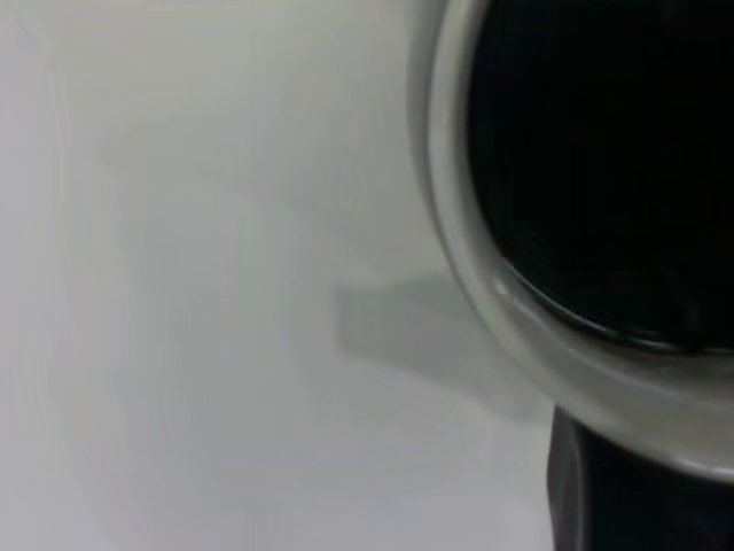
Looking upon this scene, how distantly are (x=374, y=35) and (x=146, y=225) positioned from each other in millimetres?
94

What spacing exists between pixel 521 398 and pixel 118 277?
0.445ft

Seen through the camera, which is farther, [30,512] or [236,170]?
[30,512]

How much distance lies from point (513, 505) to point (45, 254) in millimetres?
176

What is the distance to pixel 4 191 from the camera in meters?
0.23

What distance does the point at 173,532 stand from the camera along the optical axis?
27.1cm

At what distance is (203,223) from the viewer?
218 mm

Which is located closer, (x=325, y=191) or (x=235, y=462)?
(x=325, y=191)

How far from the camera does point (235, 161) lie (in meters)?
0.21

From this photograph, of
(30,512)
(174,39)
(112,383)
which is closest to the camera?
(174,39)

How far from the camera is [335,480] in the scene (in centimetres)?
24.5

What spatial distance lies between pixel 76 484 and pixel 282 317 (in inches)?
4.68

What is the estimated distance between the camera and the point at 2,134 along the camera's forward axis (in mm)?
223

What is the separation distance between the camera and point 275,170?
20.6cm

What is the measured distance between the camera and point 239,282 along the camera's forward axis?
0.733 feet

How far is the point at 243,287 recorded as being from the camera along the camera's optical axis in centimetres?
22.4

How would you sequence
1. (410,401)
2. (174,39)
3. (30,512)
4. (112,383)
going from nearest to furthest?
(174,39) → (410,401) → (112,383) → (30,512)

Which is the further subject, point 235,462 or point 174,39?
point 235,462

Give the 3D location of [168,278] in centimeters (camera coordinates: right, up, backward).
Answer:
(-6.7, 0.2, -22.9)

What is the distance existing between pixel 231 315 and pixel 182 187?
1.71 inches

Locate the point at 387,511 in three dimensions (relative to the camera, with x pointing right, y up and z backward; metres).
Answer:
(0.004, -0.079, -0.245)

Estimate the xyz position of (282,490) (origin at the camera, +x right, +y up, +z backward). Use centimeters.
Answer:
(-3.3, -7.4, -25.2)

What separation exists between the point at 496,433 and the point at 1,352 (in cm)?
17.8
